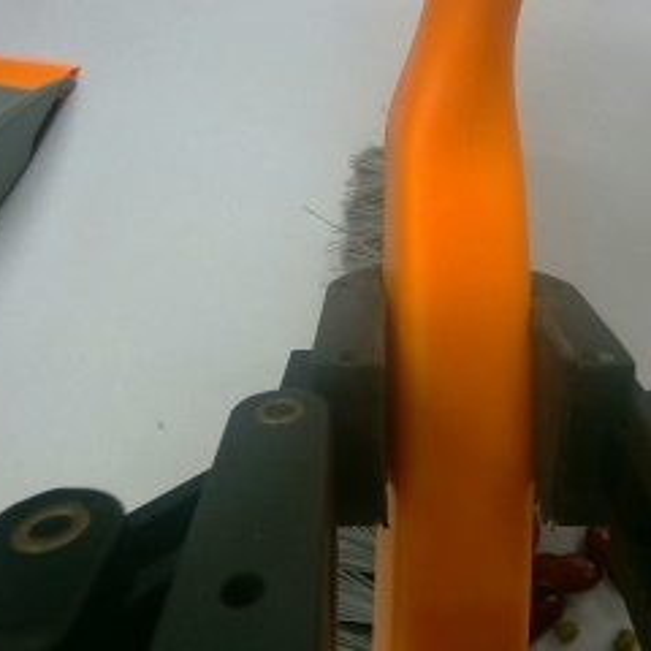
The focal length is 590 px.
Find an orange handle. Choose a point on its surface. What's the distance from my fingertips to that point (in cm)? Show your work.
Where the fingertips would meet: at (449, 359), depth ≈ 11.2 cm
Orange handle: at (454, 560), depth ≈ 8.0 cm
Forward = object depth − fingertip depth = 8.0 − 11.2 = -3.2 cm
Right of the fingertips ≈ -0.2 cm
Down from the fingertips ≈ 2.5 cm
Distance = √(forward² + right² + down²) = √((-3.2)² + (-0.2)² + 2.5²) = 4.1 cm
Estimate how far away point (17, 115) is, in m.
0.213
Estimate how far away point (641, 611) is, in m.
0.069
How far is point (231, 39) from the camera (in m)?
0.206
